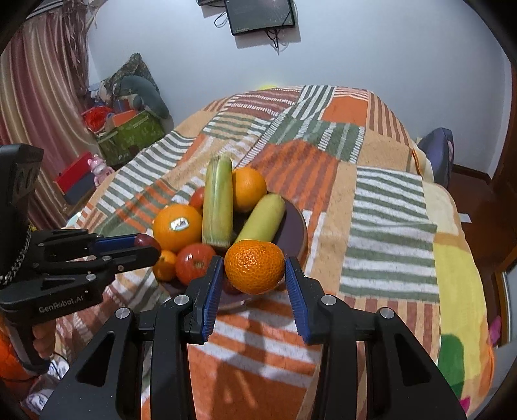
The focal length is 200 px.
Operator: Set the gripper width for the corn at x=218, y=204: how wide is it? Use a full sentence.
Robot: Measured across, the corn at x=218, y=204 comes to 3.3 centimetres.
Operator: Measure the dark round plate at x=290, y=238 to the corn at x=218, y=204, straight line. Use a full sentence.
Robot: Taking depth into account, the dark round plate at x=290, y=238 and the corn at x=218, y=204 are 8.8 centimetres apart.
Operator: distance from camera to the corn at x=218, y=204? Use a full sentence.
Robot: The range from the camera to the corn at x=218, y=204 is 22.0 centimetres.
